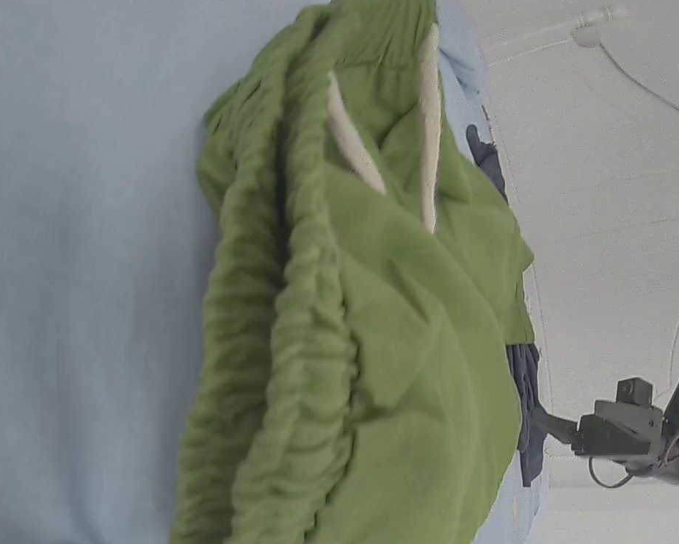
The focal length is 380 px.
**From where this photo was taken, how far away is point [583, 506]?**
about 695 mm

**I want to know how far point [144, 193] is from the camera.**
about 94 mm

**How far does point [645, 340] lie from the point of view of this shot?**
about 757 mm

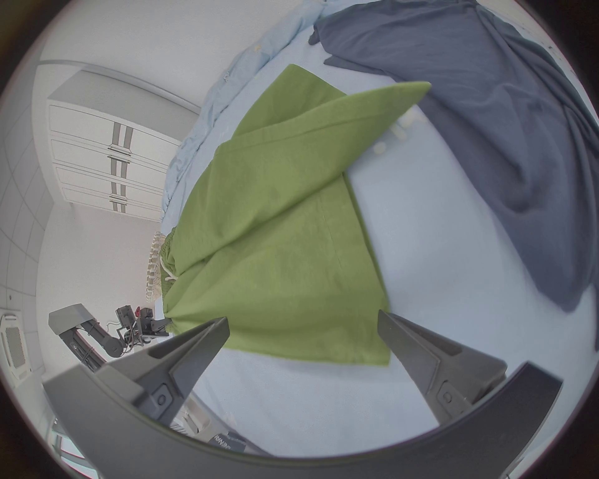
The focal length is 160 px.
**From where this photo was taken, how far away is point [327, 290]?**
about 113 mm

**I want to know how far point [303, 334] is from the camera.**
about 116 mm

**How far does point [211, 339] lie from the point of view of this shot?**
about 69 mm

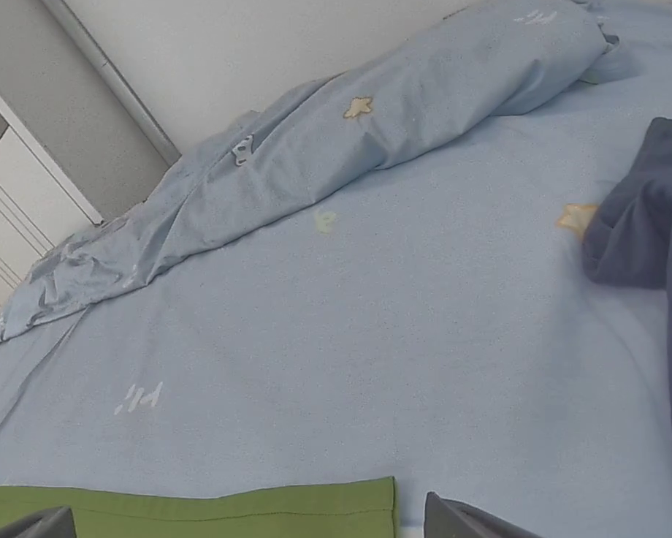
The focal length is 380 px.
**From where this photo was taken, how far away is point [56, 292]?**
about 622 mm

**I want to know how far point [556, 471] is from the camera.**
about 121 mm

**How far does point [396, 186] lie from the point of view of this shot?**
about 352 mm

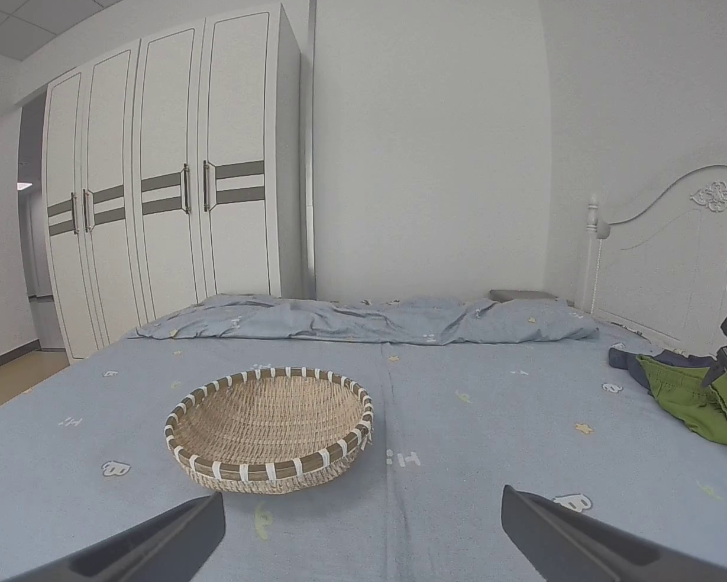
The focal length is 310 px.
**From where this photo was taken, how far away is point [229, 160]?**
about 1335 mm

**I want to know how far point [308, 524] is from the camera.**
about 263 mm

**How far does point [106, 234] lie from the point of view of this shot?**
about 1374 mm

